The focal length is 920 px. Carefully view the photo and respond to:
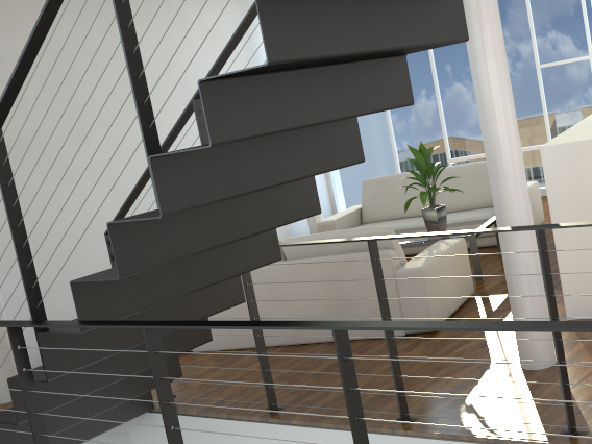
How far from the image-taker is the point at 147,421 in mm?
4378

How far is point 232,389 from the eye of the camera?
4.36 metres

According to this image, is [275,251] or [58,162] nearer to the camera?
[275,251]

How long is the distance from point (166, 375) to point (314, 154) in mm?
859

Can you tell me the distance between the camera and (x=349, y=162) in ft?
10.3

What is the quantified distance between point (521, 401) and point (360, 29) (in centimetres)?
166

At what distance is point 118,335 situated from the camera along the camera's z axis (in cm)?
331

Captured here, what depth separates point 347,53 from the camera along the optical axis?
2393mm

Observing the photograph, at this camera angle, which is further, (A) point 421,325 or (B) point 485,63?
(B) point 485,63

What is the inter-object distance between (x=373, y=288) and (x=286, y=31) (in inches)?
102

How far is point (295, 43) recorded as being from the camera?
224cm

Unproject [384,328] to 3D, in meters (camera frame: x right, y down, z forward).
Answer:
(0.19, 0.24, 2.04)

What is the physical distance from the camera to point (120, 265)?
2.73 metres

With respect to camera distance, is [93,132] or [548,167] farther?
[93,132]

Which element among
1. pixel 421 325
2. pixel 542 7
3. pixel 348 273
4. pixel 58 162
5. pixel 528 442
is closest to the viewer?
pixel 421 325

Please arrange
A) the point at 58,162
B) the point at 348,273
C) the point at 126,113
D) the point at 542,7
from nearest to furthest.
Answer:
the point at 348,273
the point at 58,162
the point at 126,113
the point at 542,7

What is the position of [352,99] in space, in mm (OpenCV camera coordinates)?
(172, -370, 2786)

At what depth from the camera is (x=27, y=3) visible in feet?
19.5

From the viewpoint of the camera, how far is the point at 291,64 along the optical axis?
2313mm

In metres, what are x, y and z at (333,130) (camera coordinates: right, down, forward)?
(0.12, -0.31, 3.09)

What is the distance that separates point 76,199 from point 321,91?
3.75 meters

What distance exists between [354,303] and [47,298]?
2085 mm

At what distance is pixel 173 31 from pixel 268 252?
425cm
